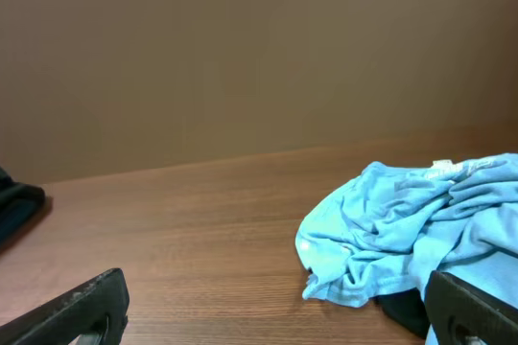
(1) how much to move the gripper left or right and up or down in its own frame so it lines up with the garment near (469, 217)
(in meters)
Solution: It's 0.158 m to the right and 0.074 m down.
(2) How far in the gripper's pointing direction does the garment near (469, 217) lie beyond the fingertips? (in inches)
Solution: That'd be 6.0 in.
